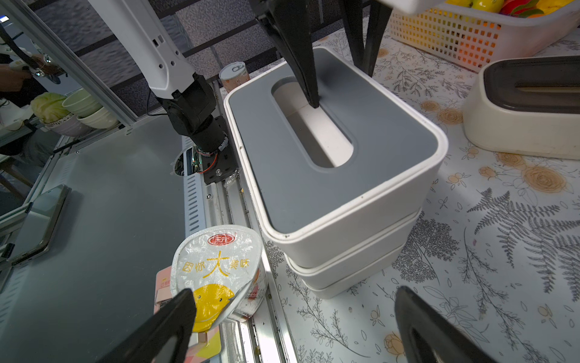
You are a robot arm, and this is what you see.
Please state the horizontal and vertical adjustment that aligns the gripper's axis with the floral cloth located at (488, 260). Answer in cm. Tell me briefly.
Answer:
It's 22.4 cm right and 9.0 cm down.
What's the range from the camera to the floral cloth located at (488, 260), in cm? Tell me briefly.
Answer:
About 23.3 cm.
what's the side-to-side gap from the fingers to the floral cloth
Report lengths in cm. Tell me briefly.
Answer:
Best guess: 22.4 cm right.
